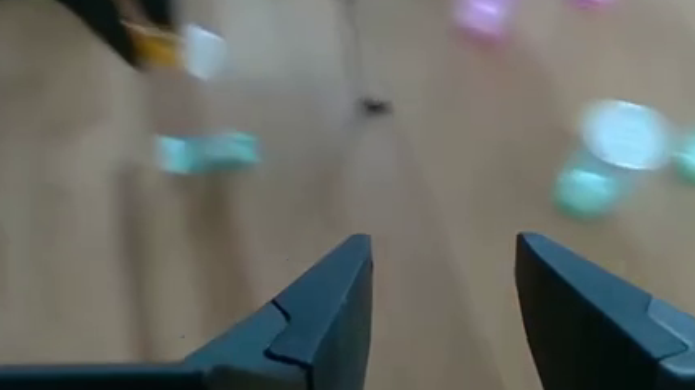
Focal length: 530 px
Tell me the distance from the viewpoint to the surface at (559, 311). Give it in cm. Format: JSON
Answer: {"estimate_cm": 8}
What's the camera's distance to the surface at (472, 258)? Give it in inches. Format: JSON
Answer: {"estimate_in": 9}
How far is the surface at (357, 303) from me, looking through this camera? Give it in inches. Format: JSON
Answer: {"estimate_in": 3}
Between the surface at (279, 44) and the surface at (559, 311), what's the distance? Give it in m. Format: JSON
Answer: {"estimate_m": 0.41}
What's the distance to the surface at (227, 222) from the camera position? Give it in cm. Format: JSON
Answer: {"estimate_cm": 40}
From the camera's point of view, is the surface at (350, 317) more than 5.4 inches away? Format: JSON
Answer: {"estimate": false}
